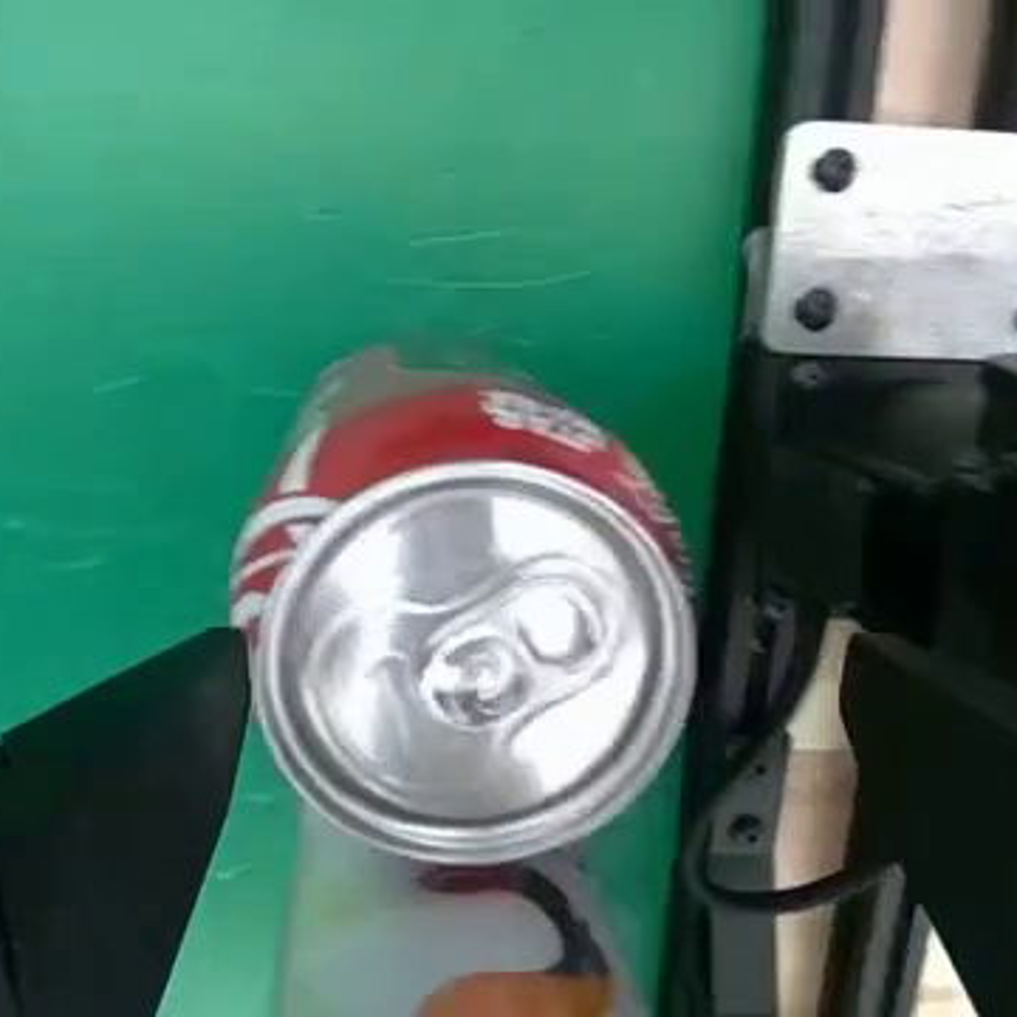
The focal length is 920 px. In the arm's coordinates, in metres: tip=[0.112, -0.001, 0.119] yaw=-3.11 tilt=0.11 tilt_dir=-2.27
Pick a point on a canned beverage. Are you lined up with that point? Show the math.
Canned beverage: pixel (464, 617)
Spot straight below the gripper: (547, 648)
Offset right in the image ≈ -0.010 m
Offset up in the image ≈ 0.004 m
Image right, in the arm's axes = (cos(yaw), sin(yaw)) = (cos(-3.11), sin(-3.11)) = (-1.000, -0.032)
Image up, in the arm's axes = (-sin(yaw), cos(yaw)) = (0.032, -1.000)
Move = offset right × image right + offset up × image up = -0.010 × (-1.000, -0.032) + 0.004 × (0.032, -1.000) = (0.010, -0.004) m
Goal = tip + move = (0.112, -0.001) + (0.010, -0.004) = (0.122, -0.005) m
Length of the move = √(0.010² + (-0.004)²) = 0.011 m
Lined up (within 0.02 m)? 0.011 < 0.02, so yes
